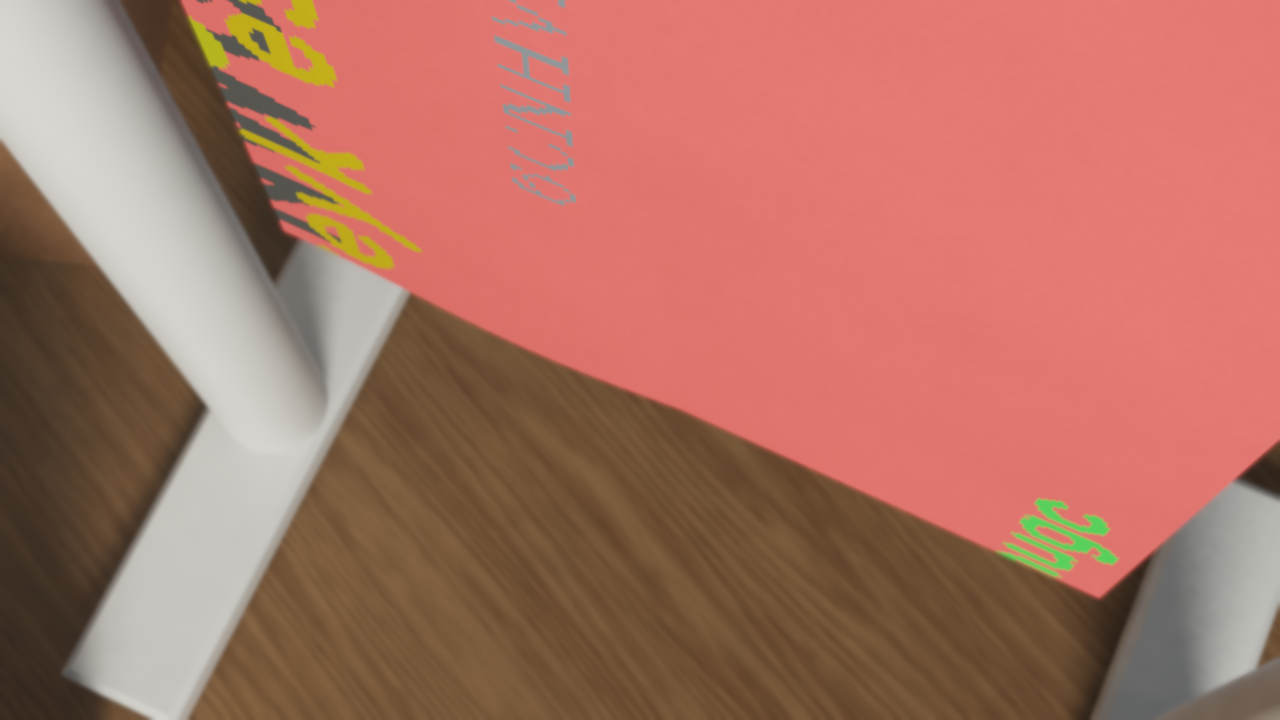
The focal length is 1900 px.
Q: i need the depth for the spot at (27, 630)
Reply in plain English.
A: Somewhere near 46.1 cm.
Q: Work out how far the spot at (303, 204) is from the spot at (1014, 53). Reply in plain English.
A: I'd say 12.5 cm.
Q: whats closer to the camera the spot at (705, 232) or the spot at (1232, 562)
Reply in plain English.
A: The nearer one is the spot at (705, 232).
